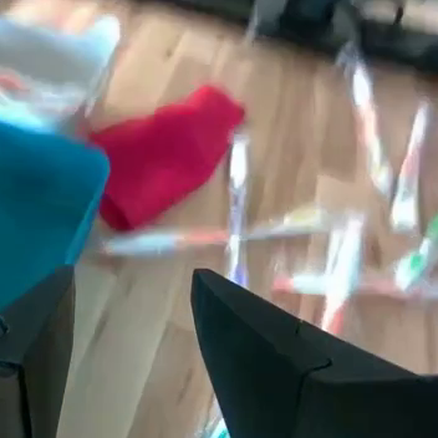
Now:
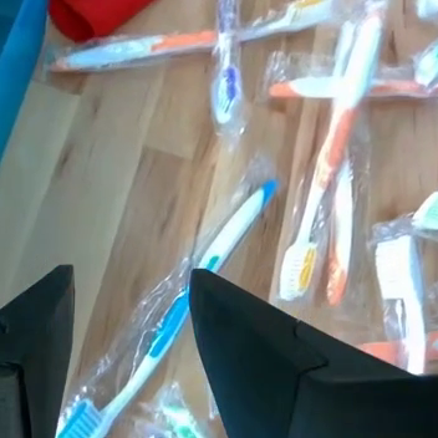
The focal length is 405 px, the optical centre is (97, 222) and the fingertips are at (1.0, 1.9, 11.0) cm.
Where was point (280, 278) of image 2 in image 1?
out of view
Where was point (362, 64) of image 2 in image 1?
[349, 265]
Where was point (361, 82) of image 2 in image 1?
[349, 280]
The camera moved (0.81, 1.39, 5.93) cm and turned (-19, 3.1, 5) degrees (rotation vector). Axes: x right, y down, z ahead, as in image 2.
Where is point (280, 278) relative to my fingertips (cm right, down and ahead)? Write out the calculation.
In image 1: out of view, so can't triangulate
Estimated depth ≈ 21.6 cm
Right of the camera = (x − centre x) × depth ÷ focal length = (280 − 97) × 21.6 ÷ 405 = 9.8 cm
Down from the camera = (y − centre y) × depth ÷ focal length = (278 − 222) × 21.6 ÷ 405 = 3.0 cm
Offset = (right, down, depth) − fingertips = (9.8, 3.0, 21.6) − (1.0, 1.9, 11.0) = (8.8, 1.1, 10.6) cm
Between the fingers? no
